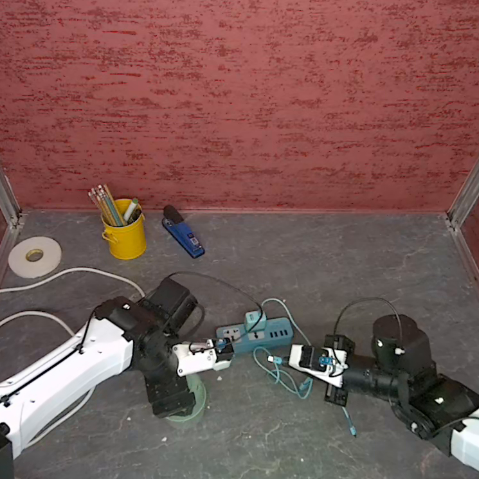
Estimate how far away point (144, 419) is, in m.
0.891
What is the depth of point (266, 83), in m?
0.970
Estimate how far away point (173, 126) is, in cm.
105.9
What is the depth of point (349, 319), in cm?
103.5
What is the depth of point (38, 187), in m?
1.202
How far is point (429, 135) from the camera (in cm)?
107.9
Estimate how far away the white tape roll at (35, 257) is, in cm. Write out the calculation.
Endpoints: (8, 257), (62, 257)
Actual size ~ 13.4 cm
Size in pixels = 62 - 8 = 54 px
Focal length ~ 470 px
Distance from the camera = focal length * actual size / size in pixels = 470 * 13.4 / 54 = 116.6 cm
